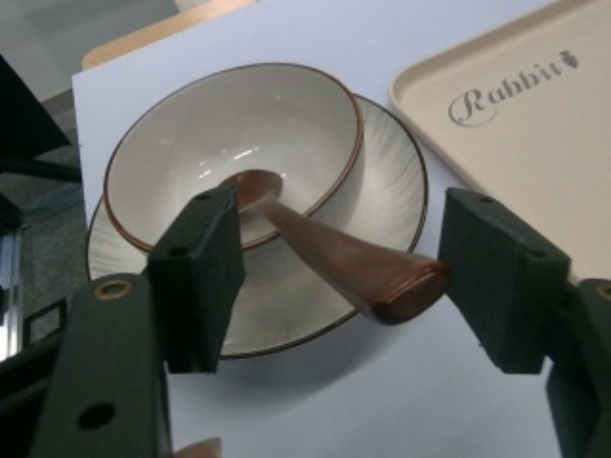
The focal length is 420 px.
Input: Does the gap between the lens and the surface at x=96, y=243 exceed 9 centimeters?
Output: Yes.
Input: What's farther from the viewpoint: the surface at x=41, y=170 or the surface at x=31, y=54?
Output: surface at x=31, y=54
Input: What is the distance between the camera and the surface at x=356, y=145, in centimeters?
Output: 15.9
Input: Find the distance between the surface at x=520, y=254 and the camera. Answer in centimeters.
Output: 7.7
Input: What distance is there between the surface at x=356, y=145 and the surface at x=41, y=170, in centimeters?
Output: 135.0
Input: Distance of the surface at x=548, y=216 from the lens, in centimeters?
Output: 20.6
